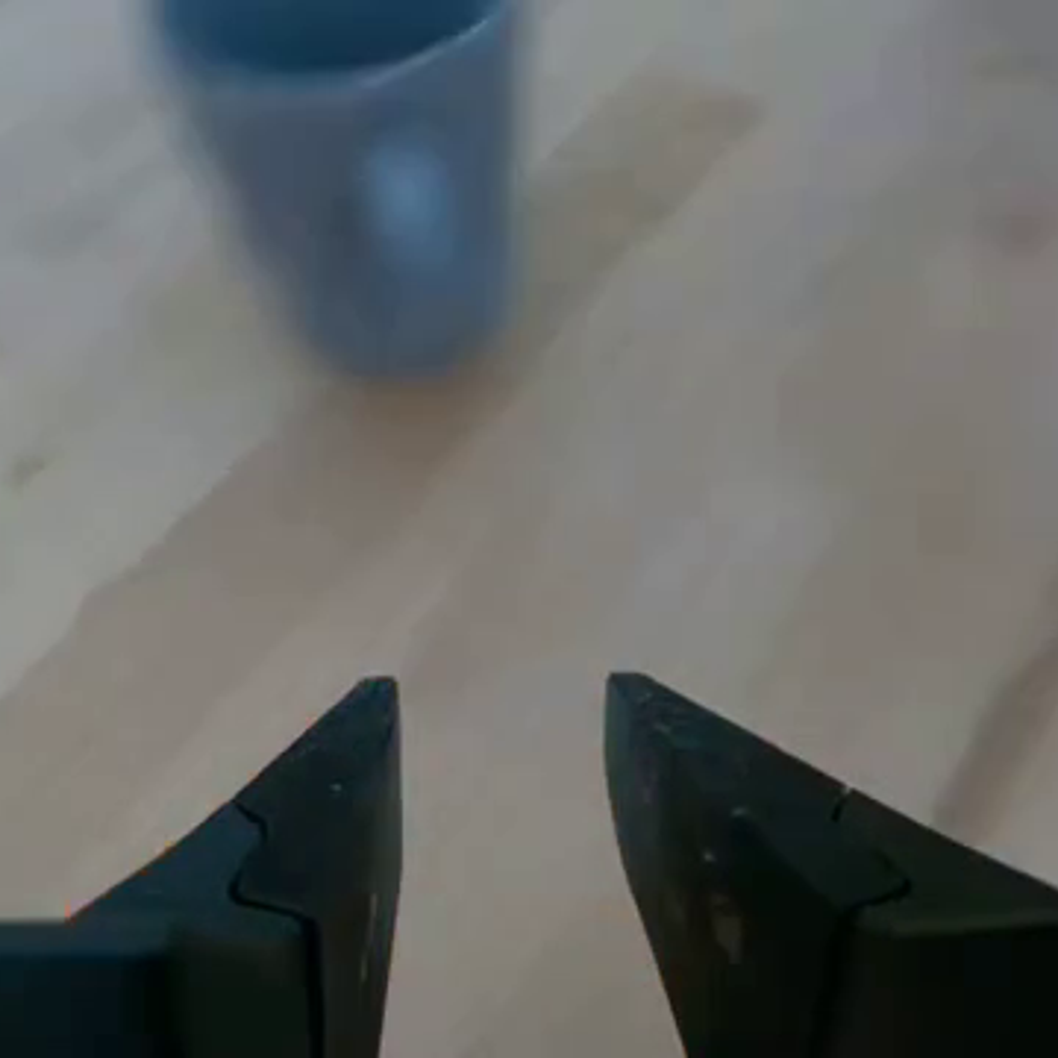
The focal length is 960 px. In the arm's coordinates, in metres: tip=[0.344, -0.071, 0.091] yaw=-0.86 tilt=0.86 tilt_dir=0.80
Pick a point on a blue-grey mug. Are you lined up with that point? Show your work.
Blue-grey mug: at (351, 92)
Where the gripper would land if lowered vertically: (504, 869)
Gap right in the picture ~ -0.023 m
Gap up in the picture ~ 0.132 m
Picture right, in the arm's axes = (cos(yaw), sin(yaw)) = (cos(-0.86), sin(-0.86)) = (0.652, -0.758)
Picture up, in the arm's axes = (-sin(yaw), cos(yaw)) = (0.758, 0.652)
Move = gap right * picture right + gap up * picture up = -0.023 * (0.652, -0.758) + 0.132 * (0.758, 0.652) = (0.085, 0.103) m
Goal = tip + move = (0.344, -0.071) + (0.085, 0.103) = (0.429, 0.032) m
Distance to move = sqrt(0.085**2 + 0.103**2) = 0.134 m
Lined up (within 0.02 m)? 0.134 >= 0.02, so no
